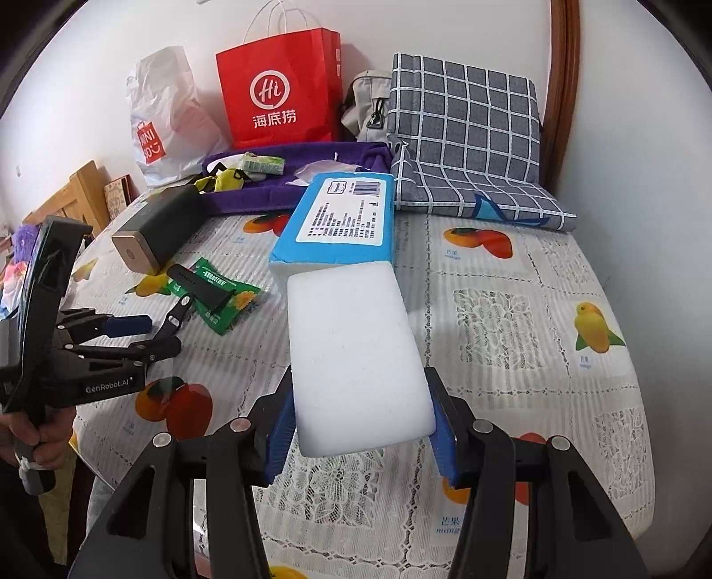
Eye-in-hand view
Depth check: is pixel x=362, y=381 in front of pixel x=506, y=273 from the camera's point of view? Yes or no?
Yes
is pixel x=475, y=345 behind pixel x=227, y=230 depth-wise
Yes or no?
No
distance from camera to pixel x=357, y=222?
About 0.21 m
